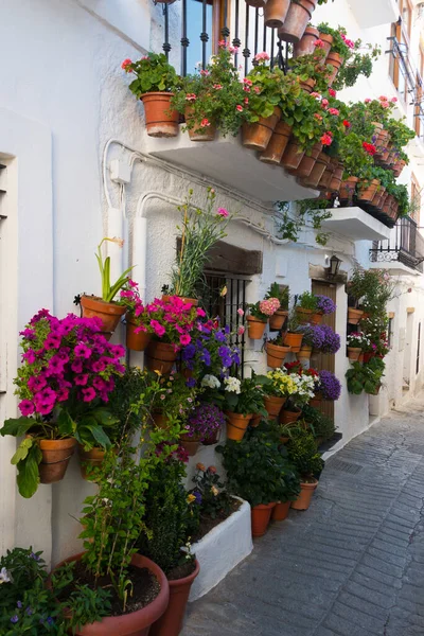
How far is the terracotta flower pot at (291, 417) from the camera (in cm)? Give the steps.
Edges: (279, 417), (299, 416)
Real span ~ 22.1 cm
Apparent span = sqrt((299 - 279)**2 + (417 - 416)**2) = 20 px
Focal length ~ 520 px
Depth = focal length * real span / apparent span = 520 * 22.1 / 20 = 574.6 cm
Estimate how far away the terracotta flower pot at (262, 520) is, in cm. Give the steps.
Edges: (260, 504), (260, 536)
Real span ~ 27.9 cm
Apparent span = 536 - 504 = 32 px
Depth = focal length * real span / apparent span = 520 * 27.9 / 32 = 453.4 cm
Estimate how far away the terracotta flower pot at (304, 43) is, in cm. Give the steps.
Edges: (315, 27), (295, 56)
Real span ~ 33.4 cm
Apparent span = sqrt((315 - 295)**2 + (56 - 27)**2) = 35 px
Depth = focal length * real span / apparent span = 520 * 33.4 / 35 = 496.2 cm
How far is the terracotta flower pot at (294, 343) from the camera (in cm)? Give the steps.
Edges: (293, 332), (293, 353)
Real span ~ 22.5 cm
Apparent span = 353 - 332 = 21 px
Depth = focal length * real span / apparent span = 520 * 22.5 / 21 = 557.1 cm
